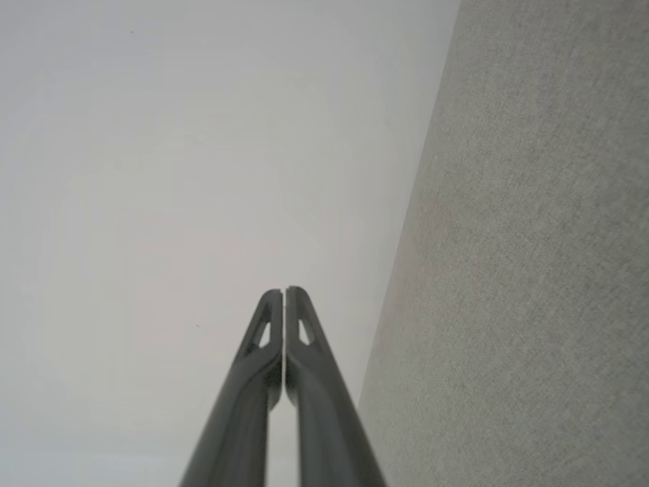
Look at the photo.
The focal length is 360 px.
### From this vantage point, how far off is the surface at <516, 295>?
0.22 meters

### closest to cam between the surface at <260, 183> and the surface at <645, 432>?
the surface at <645, 432>

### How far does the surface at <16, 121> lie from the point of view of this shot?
0.43 meters

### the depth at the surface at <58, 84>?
0.43 meters

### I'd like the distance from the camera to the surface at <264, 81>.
0.48 meters

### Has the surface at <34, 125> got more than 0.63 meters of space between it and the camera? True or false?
false

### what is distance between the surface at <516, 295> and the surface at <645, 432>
0.08 meters

